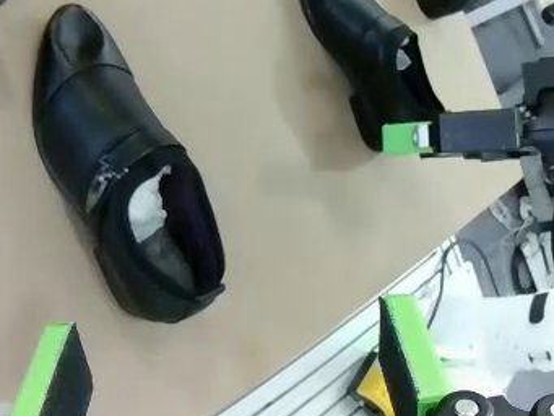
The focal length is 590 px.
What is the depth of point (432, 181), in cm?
74.2
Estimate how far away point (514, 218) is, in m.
2.384
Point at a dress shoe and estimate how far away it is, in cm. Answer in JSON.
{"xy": [108, 148], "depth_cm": 43.1}
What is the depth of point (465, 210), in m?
0.771
